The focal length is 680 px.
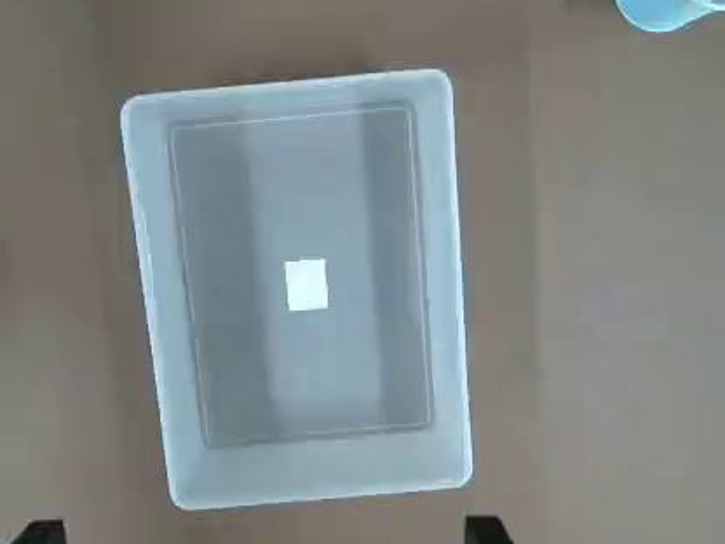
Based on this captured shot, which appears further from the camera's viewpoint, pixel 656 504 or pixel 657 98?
pixel 656 504

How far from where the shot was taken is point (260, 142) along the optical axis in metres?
0.585

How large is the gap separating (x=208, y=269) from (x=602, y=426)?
392 millimetres

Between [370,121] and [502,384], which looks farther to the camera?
[502,384]

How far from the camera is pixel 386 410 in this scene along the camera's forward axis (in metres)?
0.629

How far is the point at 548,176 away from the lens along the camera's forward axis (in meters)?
0.607

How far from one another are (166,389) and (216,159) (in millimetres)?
204

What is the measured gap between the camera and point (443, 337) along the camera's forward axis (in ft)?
1.887

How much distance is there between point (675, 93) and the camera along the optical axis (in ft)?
1.983

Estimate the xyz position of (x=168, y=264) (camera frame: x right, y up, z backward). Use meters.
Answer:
(-0.161, 0.006, -0.549)

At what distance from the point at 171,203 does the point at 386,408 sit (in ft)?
0.884

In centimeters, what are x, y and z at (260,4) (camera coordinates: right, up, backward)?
(-8.7, 22.6, -56.8)

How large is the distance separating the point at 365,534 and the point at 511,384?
20.0 cm

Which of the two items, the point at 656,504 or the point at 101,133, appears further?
the point at 656,504

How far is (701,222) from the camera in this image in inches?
24.51

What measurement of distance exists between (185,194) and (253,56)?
132 mm

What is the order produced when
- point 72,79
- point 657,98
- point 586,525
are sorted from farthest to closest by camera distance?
1. point 586,525
2. point 657,98
3. point 72,79

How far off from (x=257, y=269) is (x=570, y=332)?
29.0 centimetres

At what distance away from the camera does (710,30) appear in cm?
59.9

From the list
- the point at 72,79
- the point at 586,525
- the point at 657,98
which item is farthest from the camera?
the point at 586,525

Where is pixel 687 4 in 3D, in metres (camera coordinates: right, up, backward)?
(0.239, 0.198, -0.521)

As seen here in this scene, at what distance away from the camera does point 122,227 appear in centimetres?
58.7

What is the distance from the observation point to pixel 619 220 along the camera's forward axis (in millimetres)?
617
